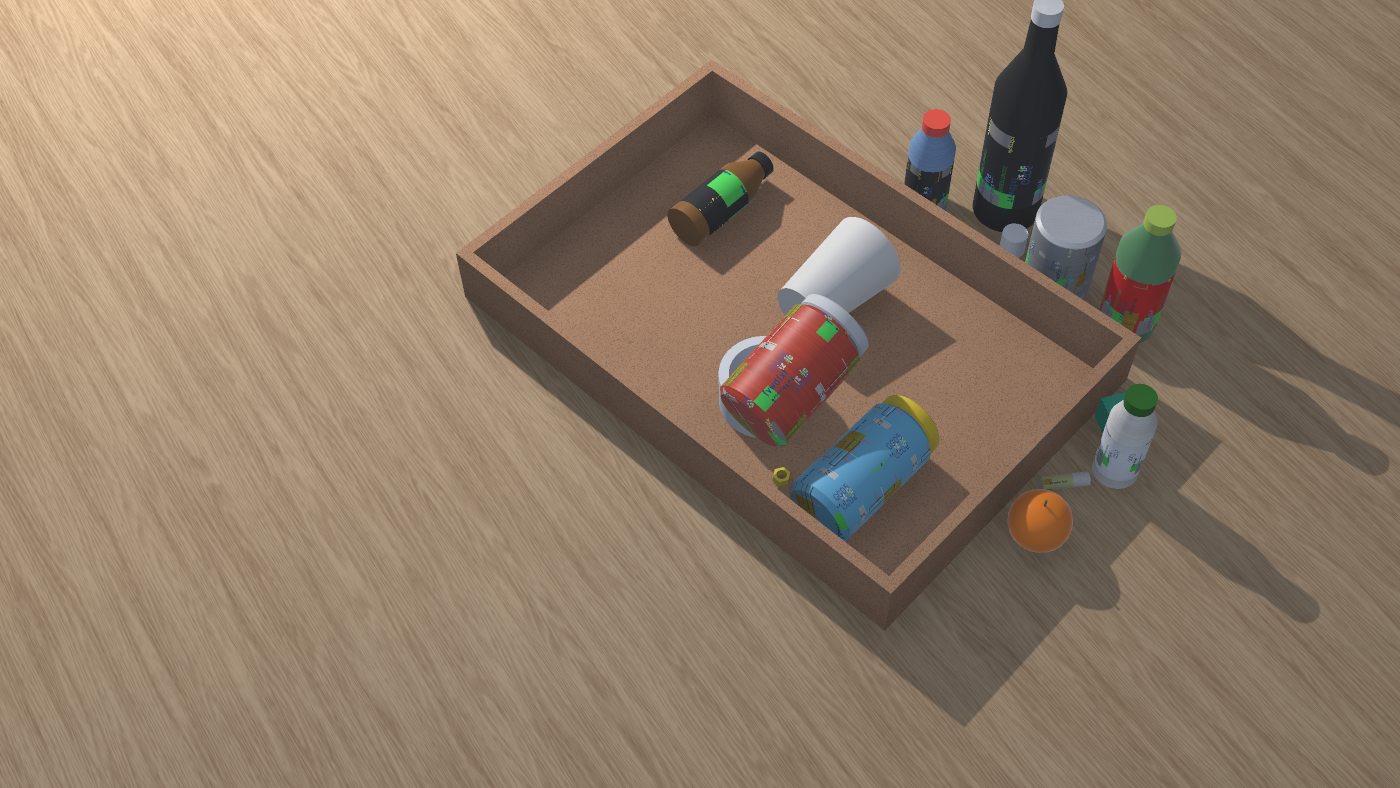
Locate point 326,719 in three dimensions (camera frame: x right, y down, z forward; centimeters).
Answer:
(-34.7, 30.2, 148.5)

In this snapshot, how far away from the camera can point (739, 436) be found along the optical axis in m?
1.66

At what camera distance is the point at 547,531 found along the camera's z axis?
1597 millimetres

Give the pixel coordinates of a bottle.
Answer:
[932,158]

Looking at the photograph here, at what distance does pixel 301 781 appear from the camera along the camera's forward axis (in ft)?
4.76

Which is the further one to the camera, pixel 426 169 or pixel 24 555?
pixel 426 169

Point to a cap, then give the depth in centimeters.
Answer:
(1014, 239), 176.9 centimeters

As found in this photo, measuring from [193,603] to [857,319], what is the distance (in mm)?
746

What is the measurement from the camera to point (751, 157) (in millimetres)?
1828

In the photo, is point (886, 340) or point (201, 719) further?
point (886, 340)

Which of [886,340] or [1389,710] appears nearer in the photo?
[1389,710]

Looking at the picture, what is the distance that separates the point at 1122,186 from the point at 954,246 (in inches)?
9.91

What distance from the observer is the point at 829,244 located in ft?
5.58

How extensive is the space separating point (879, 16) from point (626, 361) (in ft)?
2.03

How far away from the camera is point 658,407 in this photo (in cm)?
159.0

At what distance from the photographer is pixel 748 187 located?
1.80 metres

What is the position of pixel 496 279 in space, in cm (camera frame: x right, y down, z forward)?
(-21.5, -12.1, 168.7)

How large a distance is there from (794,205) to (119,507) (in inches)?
31.52

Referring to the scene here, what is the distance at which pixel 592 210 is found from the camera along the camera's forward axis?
6.023 feet
